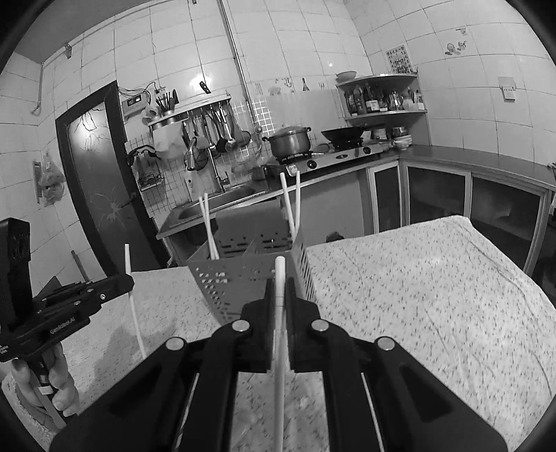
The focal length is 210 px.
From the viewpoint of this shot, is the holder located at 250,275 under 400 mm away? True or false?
True.

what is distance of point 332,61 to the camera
1416 mm.

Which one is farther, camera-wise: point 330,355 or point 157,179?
Point 157,179.

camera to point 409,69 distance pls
1171 mm.

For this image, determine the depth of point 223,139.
1247 mm.

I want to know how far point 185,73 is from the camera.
1114 mm.

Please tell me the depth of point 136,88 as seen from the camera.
1015 mm.

